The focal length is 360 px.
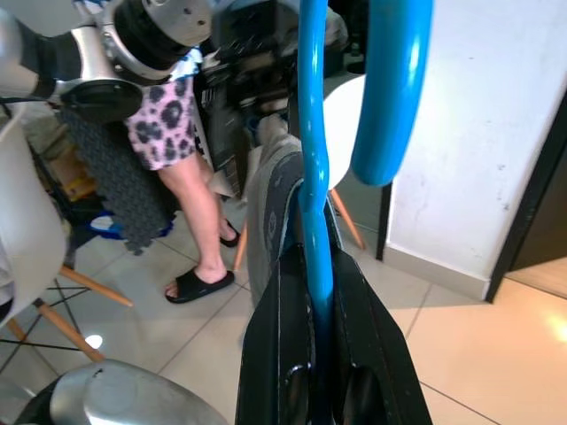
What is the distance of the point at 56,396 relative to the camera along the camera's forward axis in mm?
331

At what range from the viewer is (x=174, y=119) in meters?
0.856

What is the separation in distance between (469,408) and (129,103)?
1.033 m

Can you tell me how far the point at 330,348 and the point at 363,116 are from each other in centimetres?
4.5

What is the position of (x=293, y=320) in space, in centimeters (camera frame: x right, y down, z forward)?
(0.2, 2.2, 6.8)

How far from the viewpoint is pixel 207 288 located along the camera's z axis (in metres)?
1.277

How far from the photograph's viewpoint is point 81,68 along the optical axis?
0.939 feet

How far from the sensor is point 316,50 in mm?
78

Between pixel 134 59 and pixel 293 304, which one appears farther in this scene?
pixel 134 59

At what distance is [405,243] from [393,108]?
1210mm

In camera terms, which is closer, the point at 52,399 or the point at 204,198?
the point at 52,399

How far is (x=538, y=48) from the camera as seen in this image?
75.8 cm

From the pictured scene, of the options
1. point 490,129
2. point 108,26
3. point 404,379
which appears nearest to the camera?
point 404,379

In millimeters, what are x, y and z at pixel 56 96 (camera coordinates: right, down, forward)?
(-187, -91, 296)

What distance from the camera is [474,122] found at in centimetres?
89.0

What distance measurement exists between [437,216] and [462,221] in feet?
0.238

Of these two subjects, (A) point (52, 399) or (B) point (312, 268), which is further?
(A) point (52, 399)

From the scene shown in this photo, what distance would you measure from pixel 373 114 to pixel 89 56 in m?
0.301

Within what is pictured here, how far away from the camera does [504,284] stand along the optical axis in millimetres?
1167

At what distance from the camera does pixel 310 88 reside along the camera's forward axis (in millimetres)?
74

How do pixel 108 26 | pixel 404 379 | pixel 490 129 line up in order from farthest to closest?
pixel 490 129 > pixel 108 26 > pixel 404 379

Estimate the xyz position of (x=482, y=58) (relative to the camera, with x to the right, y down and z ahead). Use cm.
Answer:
(46.3, -33.9, 81.5)

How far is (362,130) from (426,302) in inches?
48.74
